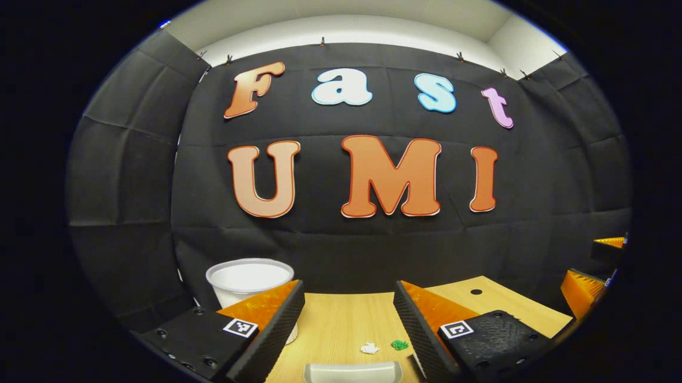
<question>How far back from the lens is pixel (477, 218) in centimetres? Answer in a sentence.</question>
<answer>Judging by eye, pixel (477, 218) is 74.2 cm from the camera.</answer>
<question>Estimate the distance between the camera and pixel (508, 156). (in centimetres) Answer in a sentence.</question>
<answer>Pixel (508, 156) has a depth from the camera of 73.4 cm.</answer>
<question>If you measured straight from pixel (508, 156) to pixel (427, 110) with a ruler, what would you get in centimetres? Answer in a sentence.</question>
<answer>The straight-line distance between pixel (508, 156) and pixel (427, 110) is 55.8 cm.</answer>
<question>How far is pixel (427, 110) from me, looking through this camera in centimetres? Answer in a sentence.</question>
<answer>Relative to the camera, pixel (427, 110) sits at a depth of 75.8 cm.</answer>
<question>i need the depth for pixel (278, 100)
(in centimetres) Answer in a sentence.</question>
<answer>Relative to the camera, pixel (278, 100) sits at a depth of 79.3 cm.</answer>
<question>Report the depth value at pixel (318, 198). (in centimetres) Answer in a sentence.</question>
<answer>From the lens, pixel (318, 198) is about 76.7 cm away.</answer>
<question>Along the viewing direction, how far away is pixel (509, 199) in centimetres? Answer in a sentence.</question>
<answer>Pixel (509, 199) appears at a camera distance of 73.1 cm.</answer>
